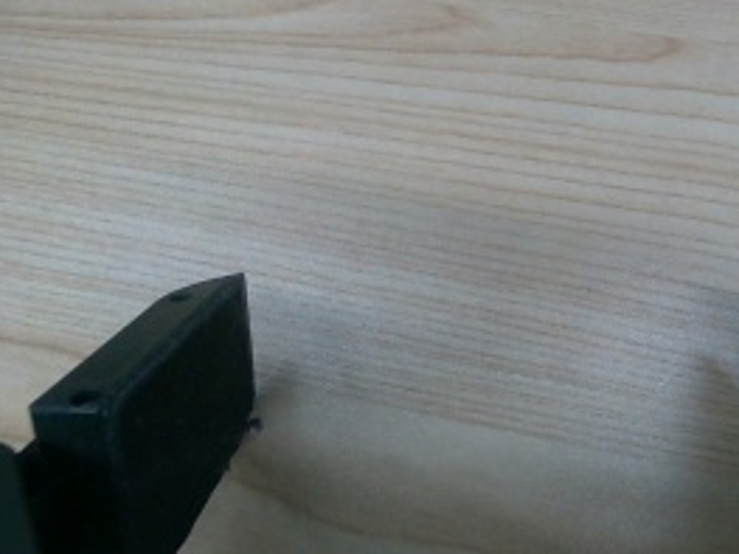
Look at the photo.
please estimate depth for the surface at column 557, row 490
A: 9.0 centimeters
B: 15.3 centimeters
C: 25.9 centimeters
A: 9.0 centimeters
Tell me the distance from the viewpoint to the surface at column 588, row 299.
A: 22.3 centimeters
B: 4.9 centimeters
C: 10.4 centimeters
C: 10.4 centimeters
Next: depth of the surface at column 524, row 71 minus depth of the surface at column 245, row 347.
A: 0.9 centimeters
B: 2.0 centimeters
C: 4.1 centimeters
C: 4.1 centimeters
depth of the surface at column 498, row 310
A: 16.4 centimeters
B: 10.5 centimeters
B: 10.5 centimeters
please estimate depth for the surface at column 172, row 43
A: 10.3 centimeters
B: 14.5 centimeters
B: 14.5 centimeters
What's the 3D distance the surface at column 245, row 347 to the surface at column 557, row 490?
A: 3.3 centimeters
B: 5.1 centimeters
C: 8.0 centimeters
B: 5.1 centimeters
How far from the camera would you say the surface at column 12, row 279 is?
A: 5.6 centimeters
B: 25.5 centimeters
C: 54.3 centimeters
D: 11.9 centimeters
D: 11.9 centimeters
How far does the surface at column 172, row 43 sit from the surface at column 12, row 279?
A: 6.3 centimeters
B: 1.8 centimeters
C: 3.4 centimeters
A: 6.3 centimeters
